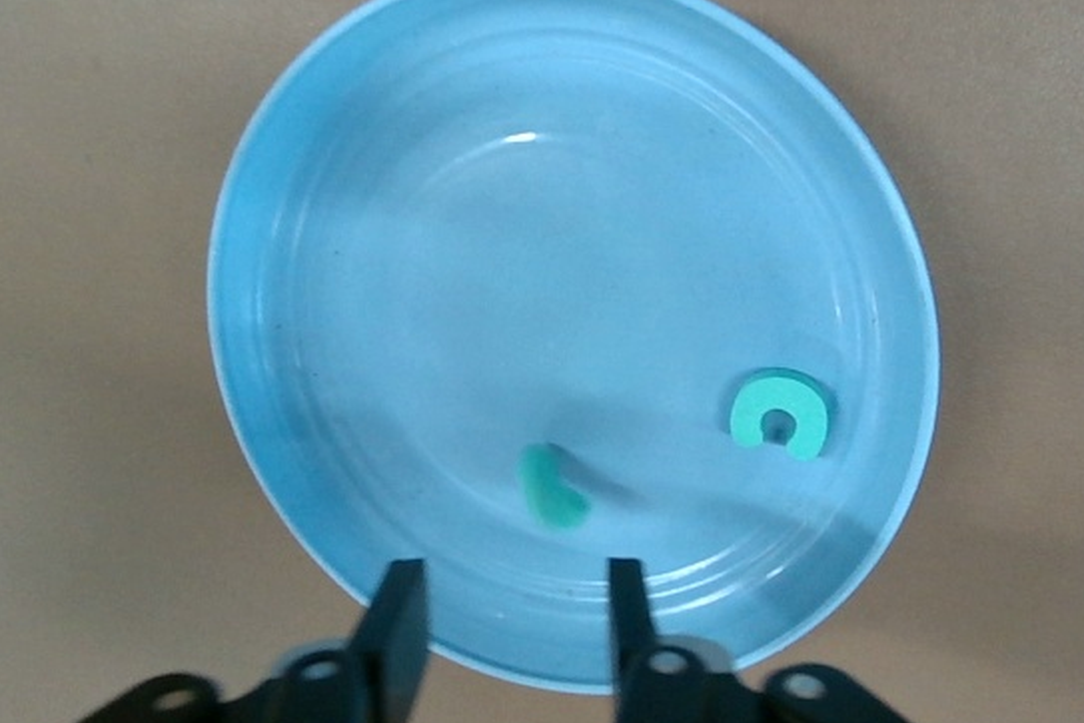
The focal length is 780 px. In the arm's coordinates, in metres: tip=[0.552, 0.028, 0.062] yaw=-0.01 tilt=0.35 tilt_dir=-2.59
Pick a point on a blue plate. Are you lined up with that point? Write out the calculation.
Blue plate: pixel (280, 422)
Where the gripper would land: (596, 464)
Offset right in the image ≈ -0.097 m
Offset up in the image ≈ 0.008 m
Image right, in the arm's axes = (cos(yaw), sin(yaw)) = (cos(-0.01), sin(-0.01)) = (1.000, -0.010)
Image up, in the arm's axes = (-sin(yaw), cos(yaw)) = (0.010, 1.000)
Move = offset right × image right + offset up × image up = -0.097 × (1.000, -0.010) + 0.008 × (0.010, 1.000) = (-0.097, 0.009) m
Target = tip + move = (0.552, 0.028) + (-0.097, 0.009) = (0.455, 0.037) m
Length of the move = √((-0.097)² + 0.009²) = 0.097 m
Lined up (within 0.02 m)? 0.097 ≥ 0.02, so no
